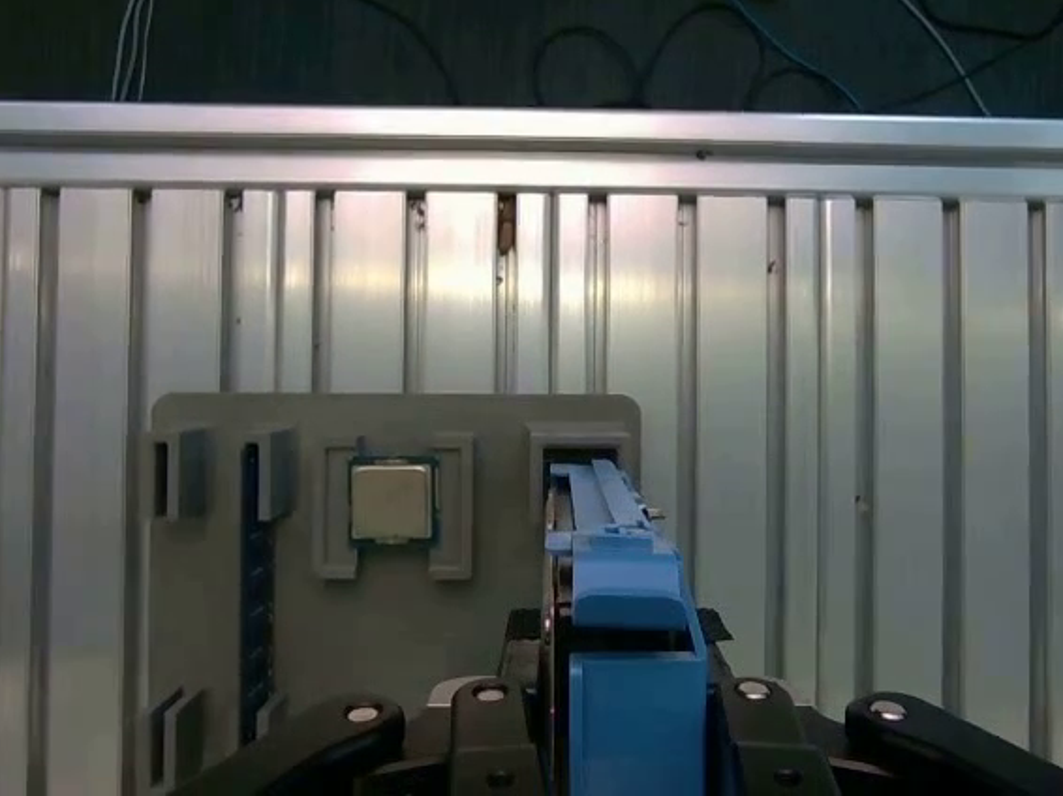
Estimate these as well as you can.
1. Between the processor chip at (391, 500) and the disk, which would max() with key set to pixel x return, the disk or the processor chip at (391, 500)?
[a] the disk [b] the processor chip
a
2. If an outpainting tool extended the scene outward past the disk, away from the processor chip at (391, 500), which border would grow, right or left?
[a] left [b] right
b
